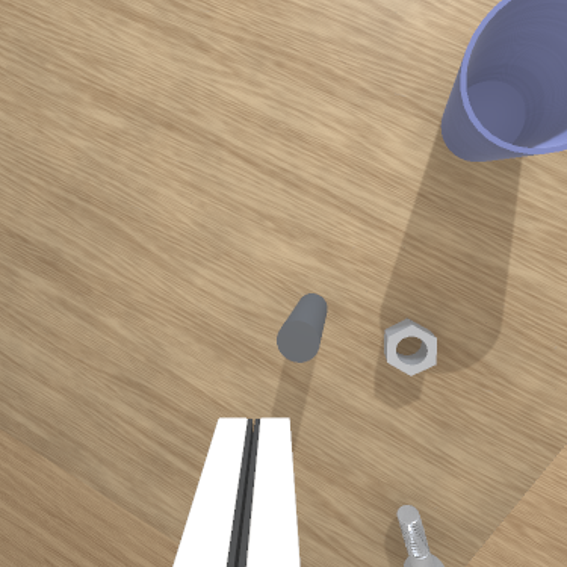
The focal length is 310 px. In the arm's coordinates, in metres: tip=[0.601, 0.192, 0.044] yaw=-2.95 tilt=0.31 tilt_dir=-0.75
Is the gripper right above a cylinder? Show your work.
Cylinder: at (303, 328)
Where the gripper would land: (302, 331)
Gap right in the image ≈ 0.000 m
Gap up in the image ≈ 0.002 m
Image right, in the arm's axes = (cos(yaw), sin(yaw)) = (cos(-2.95), sin(-2.95)) = (-0.982, -0.190)
Image up, in the arm's axes = (-sin(yaw), cos(yaw)) = (0.190, -0.982)
Move = gap right × image right + gap up × image up = 0.000 × (-0.982, -0.190) + 0.002 × (0.190, -0.982) = (0.000, -0.002) m
Goal = tip + move = (0.601, 0.192) + (0.000, -0.002) = (0.601, 0.190) m
Distance to move = √(0.000² + (-0.002)²) = 0.002 m
Lined up (within 0.02 m)? 0.002 < 0.02, so yes
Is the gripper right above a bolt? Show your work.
Bolt: at (416, 540)
Where the gripper would land: (302, 331)
Gap right in the image ≈ 0.094 m
Gap up in the image ≈ -0.205 m
Image right, in the arm's axes = (cos(yaw), sin(yaw)) = (cos(-2.95), sin(-2.95)) = (-0.982, -0.190)
Image up, in the arm's axes = (-sin(yaw), cos(yaw)) = (0.190, -0.982)
Move = gap right × image right + gap up × image up = 0.094 × (-0.982, -0.190) + (-0.205) × (0.190, -0.982) = (-0.131, 0.183) m
Goal = tip + move = (0.601, 0.192) + (-0.131, 0.183) = (0.470, 0.375) m
Distance to move = √((-0.131)² + 0.183²) = 0.225 m
Lined up (within 0.02 m)? 0.225 ≥ 0.02, so no
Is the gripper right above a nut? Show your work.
Nut: at (416, 359)
Where the gripper would land: (302, 331)
Gap right in the image ≈ 0.088 m
Gap up in the image ≈ -0.045 m
Image right, in the arm's axes = (cos(yaw), sin(yaw)) = (cos(-2.95), sin(-2.95)) = (-0.982, -0.190)
Image up, in the arm's axes = (-sin(yaw), cos(yaw)) = (0.190, -0.982)
Move = gap right × image right + gap up × image up = 0.088 × (-0.982, -0.190) + (-0.045) × (0.190, -0.982) = (-0.095, 0.027) m
Goal = tip + move = (0.601, 0.192) + (-0.095, 0.027) = (0.506, 0.219) m
Distance to move = √((-0.095)² + 0.027²) = 0.099 m
Lined up (within 0.02 m)? 0.099 ≥ 0.02, so no
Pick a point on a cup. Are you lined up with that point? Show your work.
Cup: at (546, 73)
Where the gripper would land: (302, 331)
Gap right in the image ≈ 0.153 m
Gap up in the image ≈ 0.166 m
Image right, in the arm's axes = (cos(yaw), sin(yaw)) = (cos(-2.95), sin(-2.95)) = (-0.982, -0.190)
Image up, in the arm's axes = (-sin(yaw), cos(yaw)) = (0.190, -0.982)
Move = gap right × image right + gap up × image up = 0.153 × (-0.982, -0.190) + 0.166 × (0.190, -0.982) = (-0.119, -0.192) m
Goal = tip + move = (0.601, 0.192) + (-0.119, -0.192) = (0.482, 0.000) m
Distance to move = √((-0.119)² + (-0.192)²) = 0.226 m
Lined up (within 0.02 m)? 0.226 ≥ 0.02, so no
